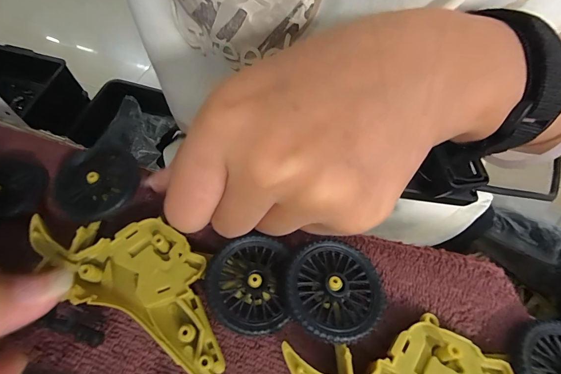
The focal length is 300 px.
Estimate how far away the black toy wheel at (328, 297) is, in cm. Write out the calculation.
Edges: (334, 239), (334, 343)
True size ≈ 3.9 cm
Size in pixels = 343 - 239 = 104 px
Distance = focal length × true size / size in pixels = 300 × 3.9 / 104 = 11.2 cm
